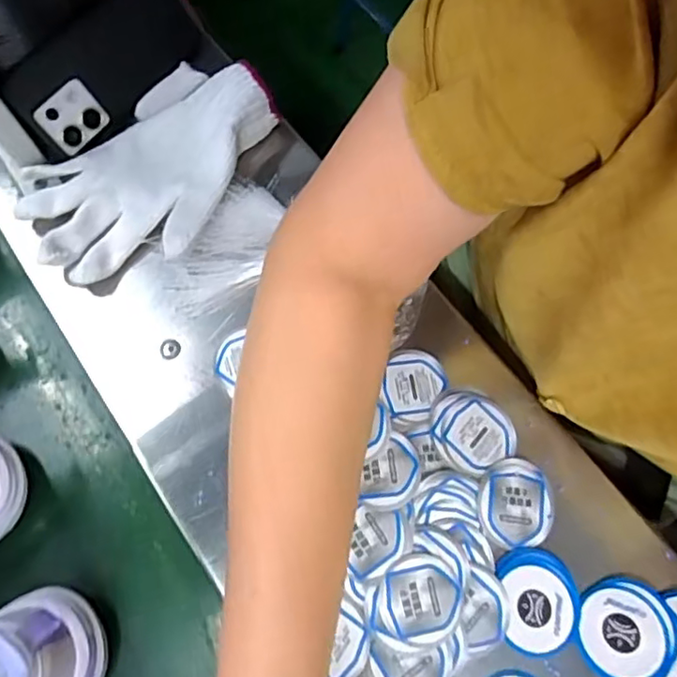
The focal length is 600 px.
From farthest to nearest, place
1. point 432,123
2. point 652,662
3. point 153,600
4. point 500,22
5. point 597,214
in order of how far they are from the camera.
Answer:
point 153,600 > point 652,662 > point 597,214 > point 432,123 > point 500,22

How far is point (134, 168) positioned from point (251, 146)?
93 millimetres

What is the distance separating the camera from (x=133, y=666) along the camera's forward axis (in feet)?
1.30

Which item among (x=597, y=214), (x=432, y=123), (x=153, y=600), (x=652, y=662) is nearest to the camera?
(x=432, y=123)

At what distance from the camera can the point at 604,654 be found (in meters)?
0.36

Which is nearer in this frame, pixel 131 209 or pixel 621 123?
pixel 621 123

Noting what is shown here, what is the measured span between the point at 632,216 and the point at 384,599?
258 millimetres

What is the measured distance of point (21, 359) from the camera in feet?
1.46

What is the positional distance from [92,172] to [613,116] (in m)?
0.38

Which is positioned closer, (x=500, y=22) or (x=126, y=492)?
(x=500, y=22)

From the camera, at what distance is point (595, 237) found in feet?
0.88

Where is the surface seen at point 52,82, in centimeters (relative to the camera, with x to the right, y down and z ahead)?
(-21.9, -19.6, 42.8)

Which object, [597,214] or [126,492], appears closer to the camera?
[597,214]

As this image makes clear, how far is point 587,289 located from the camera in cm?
29.2

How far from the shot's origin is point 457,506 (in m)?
0.39

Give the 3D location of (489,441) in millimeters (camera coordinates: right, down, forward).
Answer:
(97, 64, 398)

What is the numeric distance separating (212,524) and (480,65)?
31.2 cm

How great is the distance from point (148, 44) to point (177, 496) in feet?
1.17

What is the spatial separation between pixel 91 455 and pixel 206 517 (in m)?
0.10

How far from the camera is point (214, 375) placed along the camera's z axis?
0.41m

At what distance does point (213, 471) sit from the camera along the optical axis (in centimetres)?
40.0

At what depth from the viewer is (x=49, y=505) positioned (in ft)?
1.38

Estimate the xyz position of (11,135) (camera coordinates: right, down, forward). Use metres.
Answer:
(-0.243, -0.151, 0.421)
